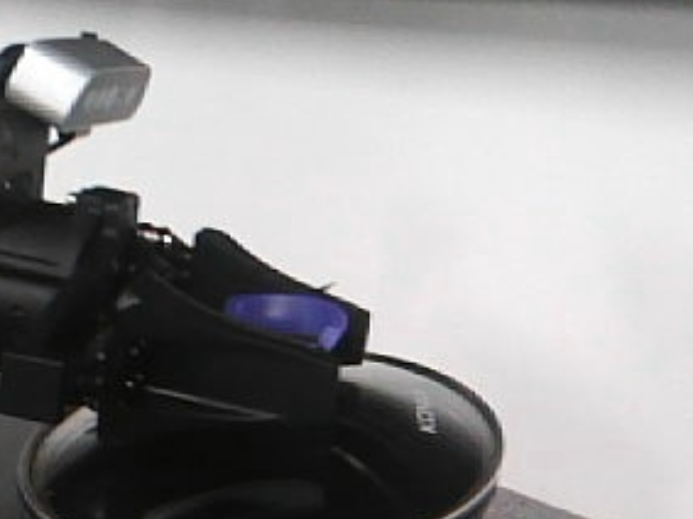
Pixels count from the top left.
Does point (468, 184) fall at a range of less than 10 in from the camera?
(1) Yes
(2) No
2
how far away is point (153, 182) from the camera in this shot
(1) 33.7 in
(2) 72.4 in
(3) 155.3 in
1
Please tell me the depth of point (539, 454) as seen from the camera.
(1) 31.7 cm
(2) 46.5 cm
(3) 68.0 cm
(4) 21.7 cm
3
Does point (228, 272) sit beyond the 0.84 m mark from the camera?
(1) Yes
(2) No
2
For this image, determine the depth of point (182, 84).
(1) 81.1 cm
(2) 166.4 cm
1
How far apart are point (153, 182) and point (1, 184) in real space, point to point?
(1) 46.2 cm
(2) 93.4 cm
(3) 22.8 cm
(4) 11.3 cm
1
